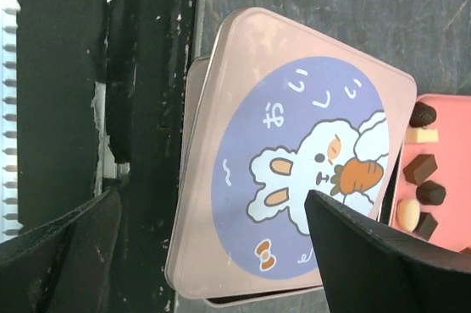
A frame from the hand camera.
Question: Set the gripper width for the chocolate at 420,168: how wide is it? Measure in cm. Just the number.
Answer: 2.5

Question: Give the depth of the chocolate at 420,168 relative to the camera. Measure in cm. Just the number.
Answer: 36.3

